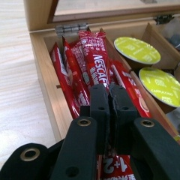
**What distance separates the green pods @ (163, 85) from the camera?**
5.9 inches.

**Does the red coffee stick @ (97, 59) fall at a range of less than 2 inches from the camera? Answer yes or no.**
No.

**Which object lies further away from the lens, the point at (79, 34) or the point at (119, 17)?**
The point at (119, 17).

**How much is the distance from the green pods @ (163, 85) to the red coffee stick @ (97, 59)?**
2.6 inches.

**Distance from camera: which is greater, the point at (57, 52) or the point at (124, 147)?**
The point at (57, 52).

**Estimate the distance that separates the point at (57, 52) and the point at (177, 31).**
6.0 inches.

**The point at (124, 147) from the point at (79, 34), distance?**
4.8 inches.

